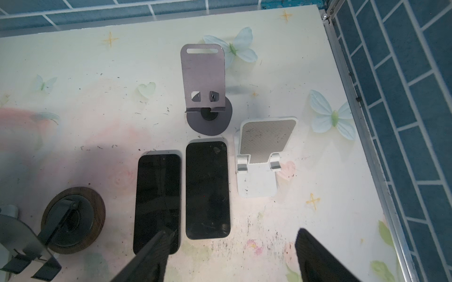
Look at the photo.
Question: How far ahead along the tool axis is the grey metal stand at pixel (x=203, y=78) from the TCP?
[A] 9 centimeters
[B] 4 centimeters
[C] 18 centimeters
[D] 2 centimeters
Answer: [C]

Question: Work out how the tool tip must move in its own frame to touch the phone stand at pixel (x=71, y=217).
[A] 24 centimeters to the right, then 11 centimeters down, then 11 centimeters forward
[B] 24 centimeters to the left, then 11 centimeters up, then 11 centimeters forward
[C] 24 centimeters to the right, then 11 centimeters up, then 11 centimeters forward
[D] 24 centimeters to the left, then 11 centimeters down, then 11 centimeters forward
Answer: [D]

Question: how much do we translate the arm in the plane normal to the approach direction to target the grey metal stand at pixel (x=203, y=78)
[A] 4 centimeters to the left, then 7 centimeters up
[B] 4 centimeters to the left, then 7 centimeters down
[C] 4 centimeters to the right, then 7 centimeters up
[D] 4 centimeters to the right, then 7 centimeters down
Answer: [A]

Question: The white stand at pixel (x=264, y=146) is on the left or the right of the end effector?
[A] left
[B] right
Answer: [B]

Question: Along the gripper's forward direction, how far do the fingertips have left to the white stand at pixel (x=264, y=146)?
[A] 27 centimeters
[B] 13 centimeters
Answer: [B]

